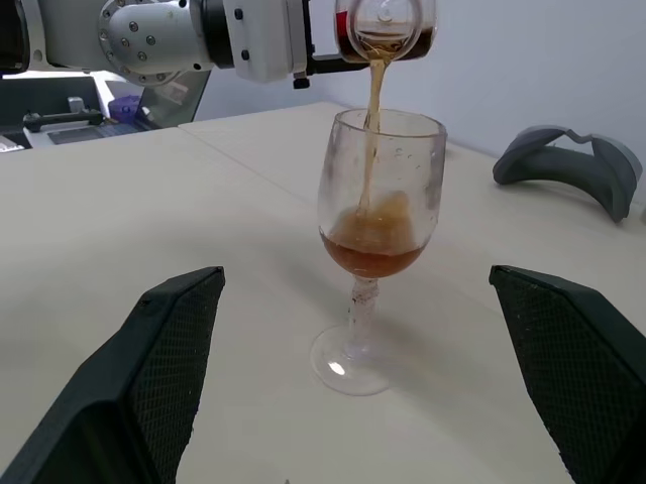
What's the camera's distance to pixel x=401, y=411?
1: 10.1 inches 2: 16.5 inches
1
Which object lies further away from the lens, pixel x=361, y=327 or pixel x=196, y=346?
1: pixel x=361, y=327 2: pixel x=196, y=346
1
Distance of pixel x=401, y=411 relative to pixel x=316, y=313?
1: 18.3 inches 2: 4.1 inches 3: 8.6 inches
2
